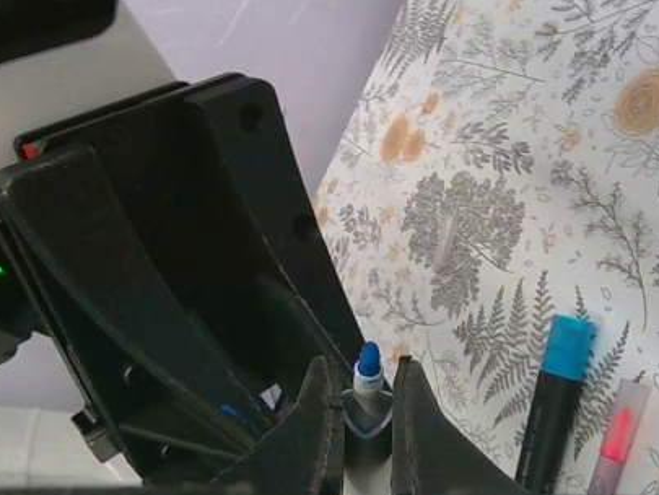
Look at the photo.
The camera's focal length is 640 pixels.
From where the picture was taken, the surface at (65, 17) is about 157mm away.
A straight line from the surface at (210, 148) to the surface at (65, 17) would be 44mm long.
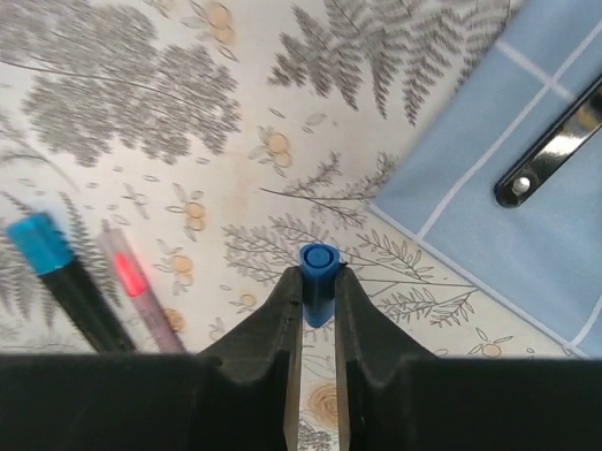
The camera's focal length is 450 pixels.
From where the picture was taken, the surface at (81, 339) is about 310mm away.
A straight line from the surface at (131, 15) to the surface at (414, 130) would be 136mm long.
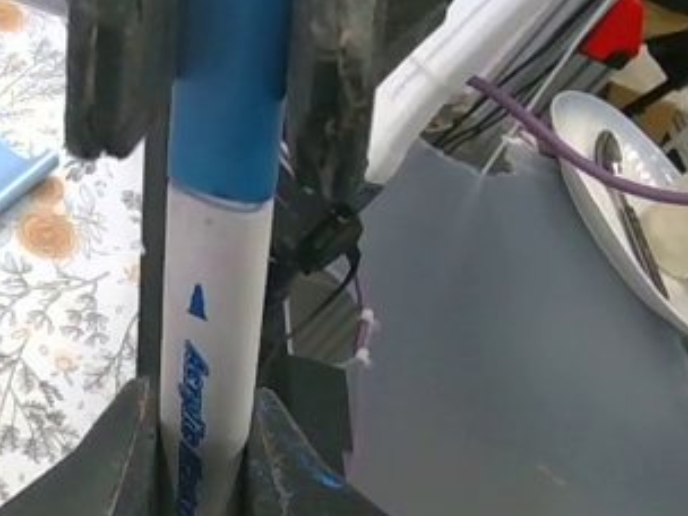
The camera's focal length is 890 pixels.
From where the picture was taken, the surface at (345, 385) is about 606mm away.
A straight line from the surface at (121, 363) to the surface at (345, 385) would be 160mm long.
